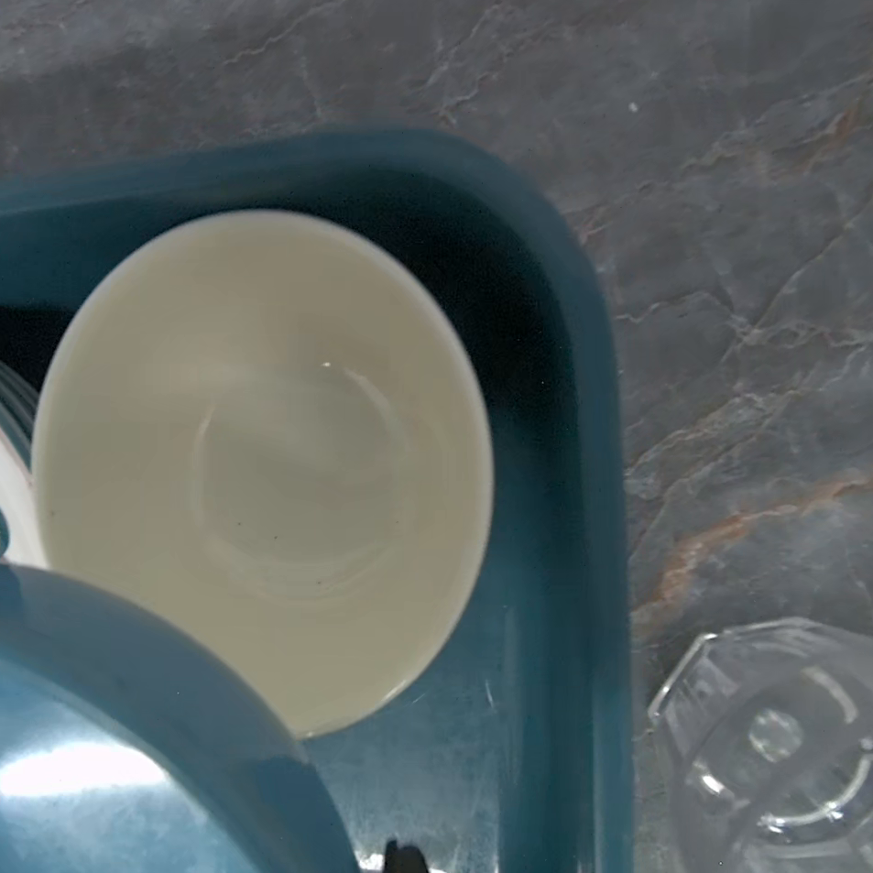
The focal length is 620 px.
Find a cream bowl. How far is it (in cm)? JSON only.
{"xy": [261, 469], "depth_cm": 18.5}
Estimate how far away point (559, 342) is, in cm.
12.0
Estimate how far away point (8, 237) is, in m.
0.154
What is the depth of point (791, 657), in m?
0.176
